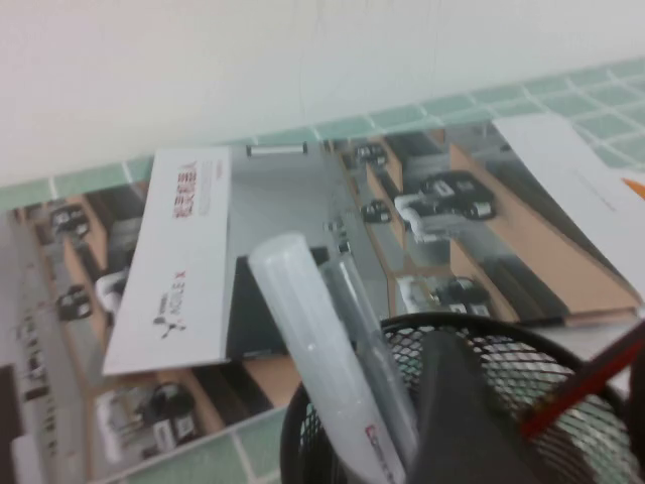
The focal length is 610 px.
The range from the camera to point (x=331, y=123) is 477 mm.
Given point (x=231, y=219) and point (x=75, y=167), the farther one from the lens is point (x=75, y=167).
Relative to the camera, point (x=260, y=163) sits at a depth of 415 mm.
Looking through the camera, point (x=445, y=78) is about 498 mm away.
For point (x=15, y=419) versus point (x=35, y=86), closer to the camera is point (x=15, y=419).
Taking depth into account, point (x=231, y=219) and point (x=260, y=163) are 66 mm apart.
